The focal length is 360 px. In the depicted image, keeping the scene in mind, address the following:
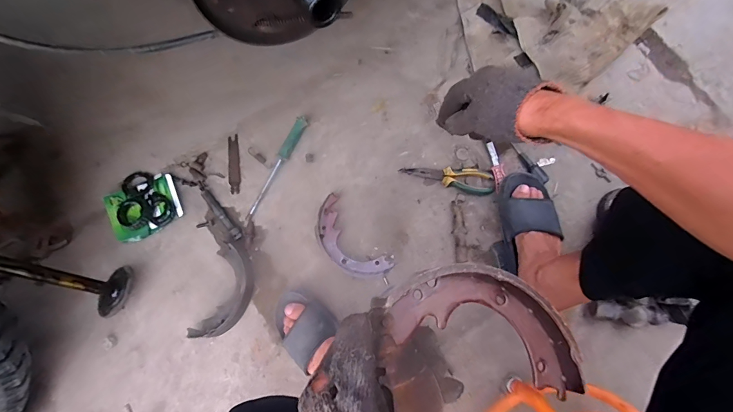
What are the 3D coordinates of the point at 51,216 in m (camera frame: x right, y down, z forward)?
(-0.709, 0.024, 0.816)

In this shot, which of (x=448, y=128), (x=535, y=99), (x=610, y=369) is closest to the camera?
(x=535, y=99)

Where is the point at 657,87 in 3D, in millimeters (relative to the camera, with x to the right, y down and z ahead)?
(639, -261, 796)

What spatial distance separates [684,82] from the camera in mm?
799

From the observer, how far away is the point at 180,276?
776 mm

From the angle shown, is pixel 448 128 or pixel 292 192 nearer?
pixel 448 128

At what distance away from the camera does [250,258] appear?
30.22 inches

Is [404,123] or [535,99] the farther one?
[404,123]

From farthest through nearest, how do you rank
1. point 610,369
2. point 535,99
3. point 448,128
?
point 610,369 > point 448,128 > point 535,99

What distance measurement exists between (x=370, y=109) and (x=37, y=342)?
84.8 centimetres

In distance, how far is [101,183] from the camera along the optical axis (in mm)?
828

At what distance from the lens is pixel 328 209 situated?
0.758 m

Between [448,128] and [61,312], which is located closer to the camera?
[448,128]

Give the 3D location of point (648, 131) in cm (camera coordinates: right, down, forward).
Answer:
(23.6, -6.3, 30.3)

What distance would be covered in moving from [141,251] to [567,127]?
82.6 centimetres

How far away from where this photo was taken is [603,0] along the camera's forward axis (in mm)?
759

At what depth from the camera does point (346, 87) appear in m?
0.836

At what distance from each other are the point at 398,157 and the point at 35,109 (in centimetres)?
80.6

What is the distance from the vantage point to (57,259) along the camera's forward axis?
78.2 cm

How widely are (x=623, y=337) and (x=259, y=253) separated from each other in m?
0.750

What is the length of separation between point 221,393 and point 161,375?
12.8 centimetres

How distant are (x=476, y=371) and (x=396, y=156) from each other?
0.464 metres

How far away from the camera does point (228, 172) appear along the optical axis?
812 mm
